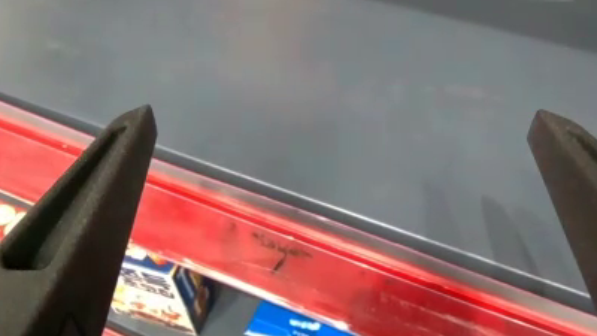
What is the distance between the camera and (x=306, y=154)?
0.616 feet

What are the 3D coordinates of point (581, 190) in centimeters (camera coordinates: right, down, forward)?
(5.8, 0.5, 9.8)

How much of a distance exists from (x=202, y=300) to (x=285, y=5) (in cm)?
37.4

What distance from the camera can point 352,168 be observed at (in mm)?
184

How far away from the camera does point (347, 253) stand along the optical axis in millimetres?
168

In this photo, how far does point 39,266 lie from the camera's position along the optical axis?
8.0 centimetres

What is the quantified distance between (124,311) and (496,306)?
0.472 meters

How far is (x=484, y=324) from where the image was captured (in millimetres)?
163

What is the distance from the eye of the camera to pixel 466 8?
236mm

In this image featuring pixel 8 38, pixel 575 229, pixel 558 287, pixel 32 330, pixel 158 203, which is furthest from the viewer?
pixel 8 38

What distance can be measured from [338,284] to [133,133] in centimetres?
10.1

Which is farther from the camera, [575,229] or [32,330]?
[575,229]

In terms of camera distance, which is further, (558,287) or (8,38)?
(8,38)

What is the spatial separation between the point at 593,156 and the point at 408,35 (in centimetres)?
13.9

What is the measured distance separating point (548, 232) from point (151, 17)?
0.198m

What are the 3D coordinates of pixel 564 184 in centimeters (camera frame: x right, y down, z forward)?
(5.8, 0.4, 10.5)

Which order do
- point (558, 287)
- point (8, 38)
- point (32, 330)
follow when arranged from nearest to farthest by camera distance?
point (32, 330), point (558, 287), point (8, 38)

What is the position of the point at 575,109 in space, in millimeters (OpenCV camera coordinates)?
(116, -24, 198)

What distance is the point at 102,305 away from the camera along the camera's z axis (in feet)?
0.303

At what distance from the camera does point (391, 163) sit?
18.5cm

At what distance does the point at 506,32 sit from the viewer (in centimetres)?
22.5

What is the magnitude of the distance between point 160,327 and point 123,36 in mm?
396

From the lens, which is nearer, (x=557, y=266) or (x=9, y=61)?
(x=557, y=266)
